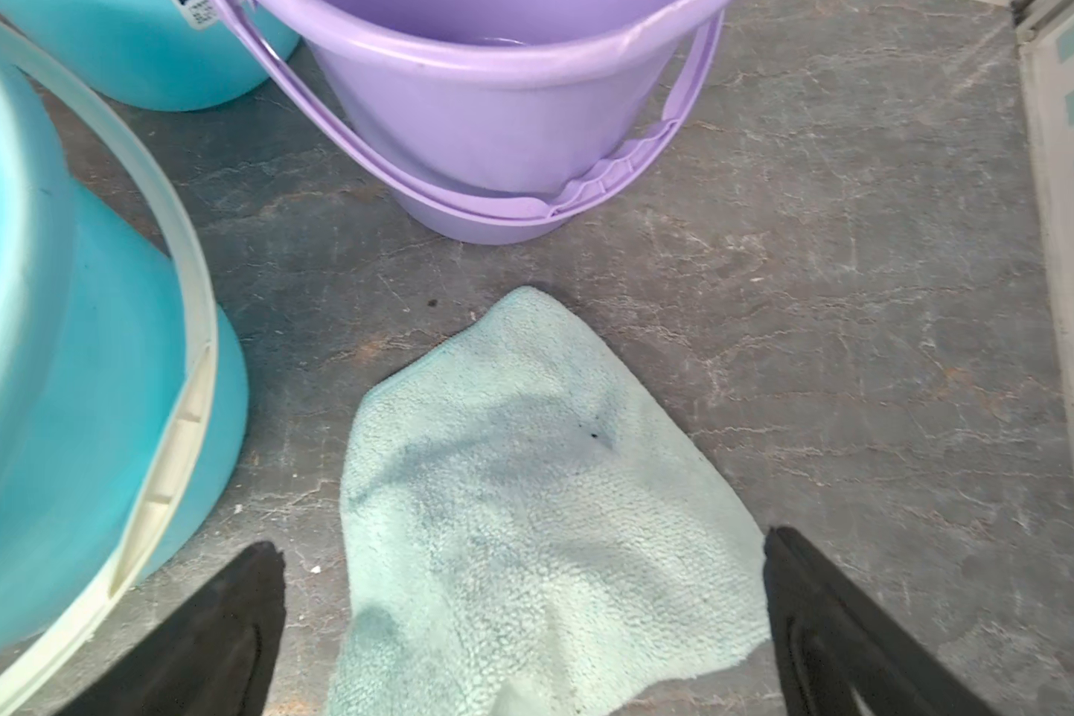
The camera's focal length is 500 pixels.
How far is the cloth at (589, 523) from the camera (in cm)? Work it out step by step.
Physical size ≈ 22.3 cm
Edge pixels: (341, 523), (755, 523)
Apparent size = 755 - 341 = 414 px
Depth = focal length × physical size / apparent size = 500 × 22.3 / 414 = 26.9 cm
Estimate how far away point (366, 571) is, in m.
0.26
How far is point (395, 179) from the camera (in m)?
0.21
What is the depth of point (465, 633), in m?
0.23
